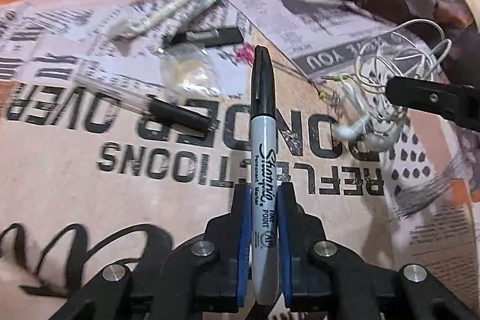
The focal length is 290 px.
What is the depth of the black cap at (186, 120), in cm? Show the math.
Physical size ≈ 5.1 cm
Endpoints: (147, 107), (213, 129)
Apparent size = √((213 - 147)² + (129 - 107)²) = 70 px
Distance from the camera = focal length · physical size / apparent size = 290 · 5.1 / 70 = 21.1 cm
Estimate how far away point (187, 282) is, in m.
0.064
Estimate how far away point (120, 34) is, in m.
0.250
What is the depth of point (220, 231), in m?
0.090
